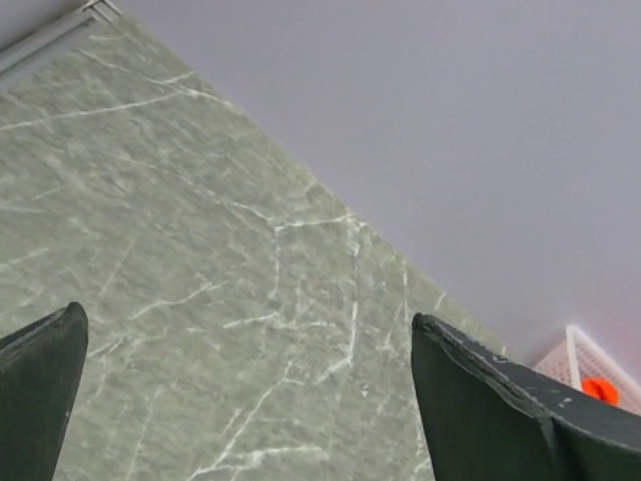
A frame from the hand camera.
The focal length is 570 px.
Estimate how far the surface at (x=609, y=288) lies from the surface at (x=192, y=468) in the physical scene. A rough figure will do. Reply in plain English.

It comes to 686 mm.

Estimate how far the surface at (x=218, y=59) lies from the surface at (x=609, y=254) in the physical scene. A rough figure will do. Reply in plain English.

It comes to 614 mm.

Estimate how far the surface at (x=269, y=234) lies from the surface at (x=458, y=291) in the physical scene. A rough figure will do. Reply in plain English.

It comes to 373 mm.

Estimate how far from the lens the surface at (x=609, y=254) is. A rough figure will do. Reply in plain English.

838 mm or so.

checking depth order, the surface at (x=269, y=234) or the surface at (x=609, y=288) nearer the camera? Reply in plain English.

That's the surface at (x=269, y=234).

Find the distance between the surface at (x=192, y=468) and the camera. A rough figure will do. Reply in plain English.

Looks like 458 mm.

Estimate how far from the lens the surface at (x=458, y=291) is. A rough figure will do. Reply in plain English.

920 mm.

